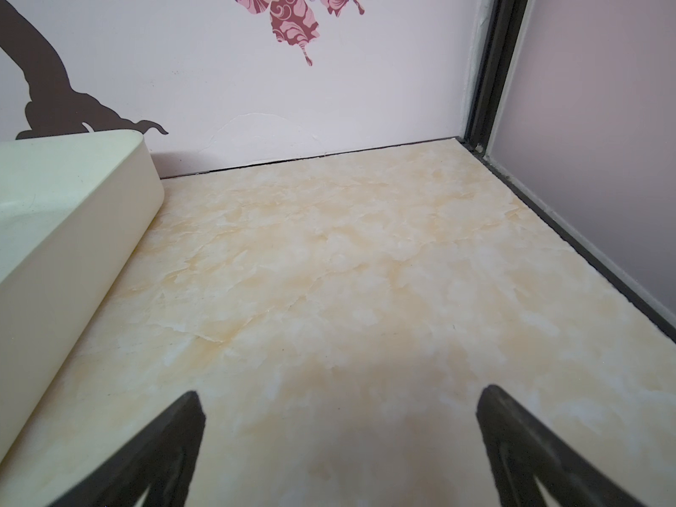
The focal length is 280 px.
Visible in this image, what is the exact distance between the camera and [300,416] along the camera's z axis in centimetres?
18.3

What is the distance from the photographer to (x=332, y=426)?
177mm

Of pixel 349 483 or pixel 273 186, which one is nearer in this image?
pixel 349 483

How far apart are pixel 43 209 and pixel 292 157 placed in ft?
1.093

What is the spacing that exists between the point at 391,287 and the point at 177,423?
188 mm

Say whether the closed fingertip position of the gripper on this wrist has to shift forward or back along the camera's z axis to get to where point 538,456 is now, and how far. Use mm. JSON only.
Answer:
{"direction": "back", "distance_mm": 27}

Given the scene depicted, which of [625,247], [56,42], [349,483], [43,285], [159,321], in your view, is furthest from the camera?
[56,42]

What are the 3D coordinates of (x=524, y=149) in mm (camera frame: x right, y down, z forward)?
(259, -135, 383)

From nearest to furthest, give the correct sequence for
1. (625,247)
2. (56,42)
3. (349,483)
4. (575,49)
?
1. (349,483)
2. (625,247)
3. (575,49)
4. (56,42)

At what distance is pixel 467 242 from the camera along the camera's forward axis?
0.276 m

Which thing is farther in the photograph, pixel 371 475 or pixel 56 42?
pixel 56 42

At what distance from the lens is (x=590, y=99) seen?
28.9 cm

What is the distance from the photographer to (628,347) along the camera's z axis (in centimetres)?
19.3

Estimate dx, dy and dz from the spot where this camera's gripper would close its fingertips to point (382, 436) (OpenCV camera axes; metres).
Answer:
(0.026, 0.054, 0.075)

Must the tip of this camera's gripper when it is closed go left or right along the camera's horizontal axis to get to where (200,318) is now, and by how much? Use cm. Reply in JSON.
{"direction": "left", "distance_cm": 11.4}

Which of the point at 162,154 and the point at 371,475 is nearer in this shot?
the point at 371,475

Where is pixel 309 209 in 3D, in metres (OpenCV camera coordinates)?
(-0.034, -0.049, 0.336)

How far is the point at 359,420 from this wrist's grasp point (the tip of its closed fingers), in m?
0.096

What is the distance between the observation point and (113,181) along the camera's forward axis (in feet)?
0.866

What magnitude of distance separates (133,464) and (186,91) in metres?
0.450

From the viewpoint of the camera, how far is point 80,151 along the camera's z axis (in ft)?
1.144

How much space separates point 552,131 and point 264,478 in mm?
434

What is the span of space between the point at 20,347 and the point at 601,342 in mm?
378

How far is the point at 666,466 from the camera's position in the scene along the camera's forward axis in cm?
15.0

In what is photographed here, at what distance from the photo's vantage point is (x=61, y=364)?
20.9 centimetres

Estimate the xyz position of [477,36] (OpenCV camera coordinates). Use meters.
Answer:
(0.205, -0.297, 0.401)

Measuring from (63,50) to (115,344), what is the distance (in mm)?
371
